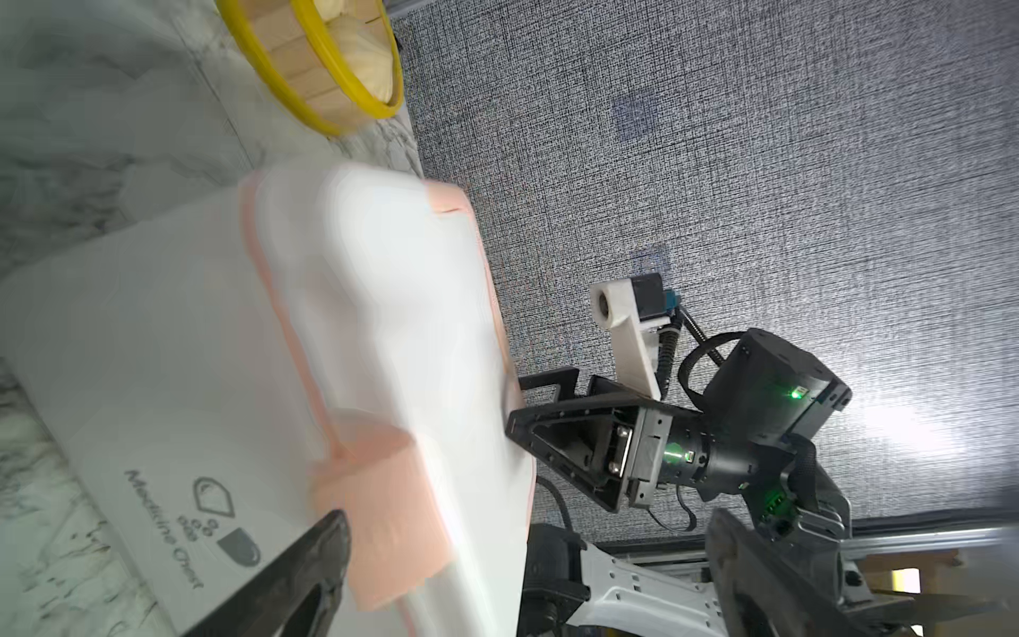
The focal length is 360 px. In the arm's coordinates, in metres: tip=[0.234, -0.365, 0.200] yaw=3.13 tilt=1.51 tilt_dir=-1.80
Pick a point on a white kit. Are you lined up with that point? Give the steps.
White kit: at (221, 342)
Spot straight below the gripper: (29, 596)
Error right in the picture ≈ -0.048 m (as if seen from straight overhead; perspective puts the point's pixel right of the landing spot)
Error up in the picture ≈ 0.046 m
Picture right, in the arm's axes = (cos(yaw), sin(yaw)) = (cos(3.13), sin(3.13)) = (-1.000, 0.012)
Picture up, in the arm's axes = (-sin(yaw), cos(yaw)) = (-0.012, -1.000)
Move = error right × picture right + error up × picture up = -0.048 × (-1.000, 0.012) + 0.046 × (-0.012, -1.000) = (0.047, -0.047) m
Target = tip + move = (0.234, -0.365) + (0.047, -0.047) = (0.281, -0.412) m
Length of the move = √(0.047² + (-0.047)²) = 0.066 m
Lined up (within 0.02 m)? 0.066 ≥ 0.02, so no
